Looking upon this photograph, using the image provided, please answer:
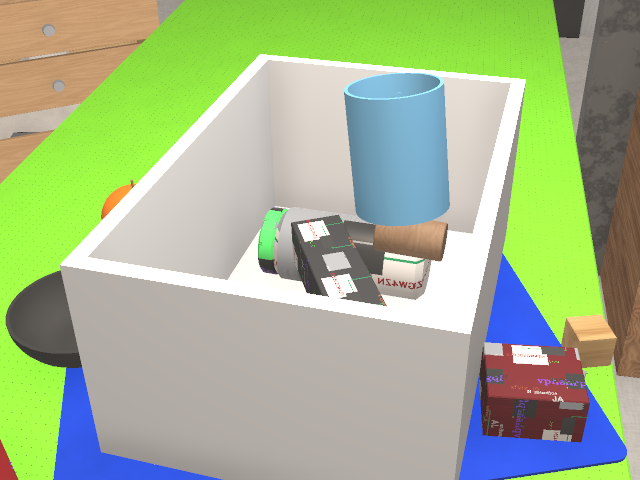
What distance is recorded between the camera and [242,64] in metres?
1.28

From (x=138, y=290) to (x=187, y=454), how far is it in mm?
143

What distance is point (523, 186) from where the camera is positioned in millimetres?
958

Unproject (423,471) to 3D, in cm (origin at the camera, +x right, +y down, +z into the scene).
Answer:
(6.7, 14.9, 54.2)

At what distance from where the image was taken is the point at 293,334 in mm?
510

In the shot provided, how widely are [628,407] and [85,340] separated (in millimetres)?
1445

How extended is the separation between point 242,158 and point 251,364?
306 mm

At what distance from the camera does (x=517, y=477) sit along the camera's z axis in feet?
1.99

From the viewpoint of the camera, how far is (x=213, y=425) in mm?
576

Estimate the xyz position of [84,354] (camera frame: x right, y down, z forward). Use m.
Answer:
(-0.160, 0.078, 0.574)

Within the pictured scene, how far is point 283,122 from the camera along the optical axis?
2.818 feet

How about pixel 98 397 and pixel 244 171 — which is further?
pixel 244 171

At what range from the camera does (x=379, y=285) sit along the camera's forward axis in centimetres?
75.0

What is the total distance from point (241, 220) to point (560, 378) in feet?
1.12

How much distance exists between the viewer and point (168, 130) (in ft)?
3.58

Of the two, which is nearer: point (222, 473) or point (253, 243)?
point (222, 473)

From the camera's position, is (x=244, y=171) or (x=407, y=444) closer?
(x=407, y=444)
